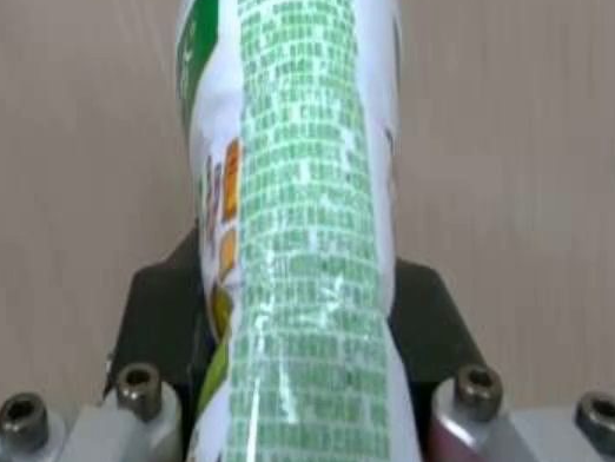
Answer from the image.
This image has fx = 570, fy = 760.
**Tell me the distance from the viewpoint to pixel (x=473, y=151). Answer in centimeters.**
Around 36.9 cm.

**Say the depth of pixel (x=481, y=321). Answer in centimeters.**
Roughly 28.8 cm.

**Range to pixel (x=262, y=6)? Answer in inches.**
Depth: 4.7 in.

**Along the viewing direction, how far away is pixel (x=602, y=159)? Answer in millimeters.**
Estimated at 388 mm.

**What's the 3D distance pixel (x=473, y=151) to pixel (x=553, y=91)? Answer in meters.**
0.096 m

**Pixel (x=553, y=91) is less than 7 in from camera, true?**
No.

